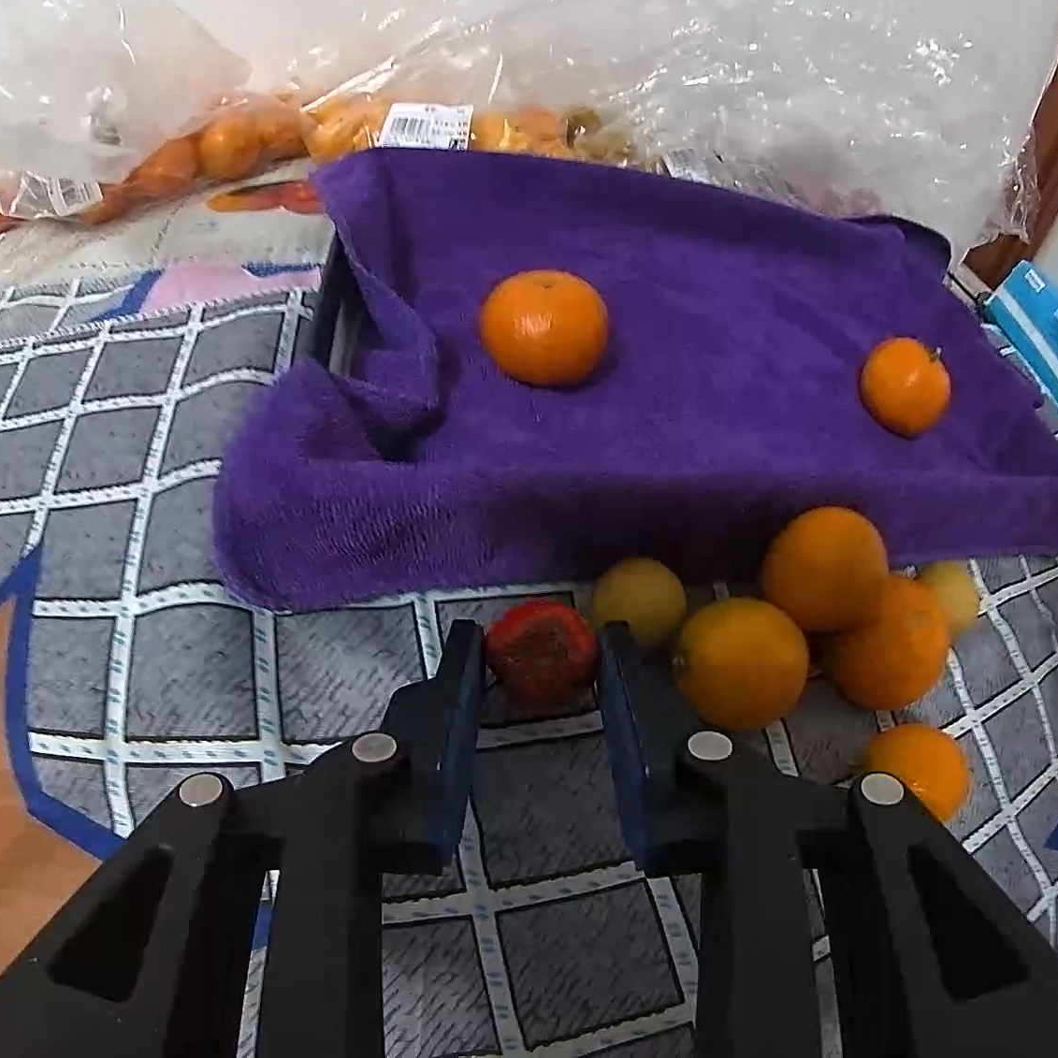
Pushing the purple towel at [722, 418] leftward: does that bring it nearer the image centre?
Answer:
yes
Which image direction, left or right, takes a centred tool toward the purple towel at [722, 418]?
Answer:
right
